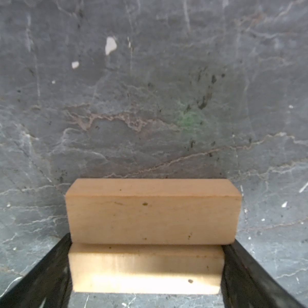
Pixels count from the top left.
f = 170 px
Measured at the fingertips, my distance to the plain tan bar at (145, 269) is 1.4 cm.
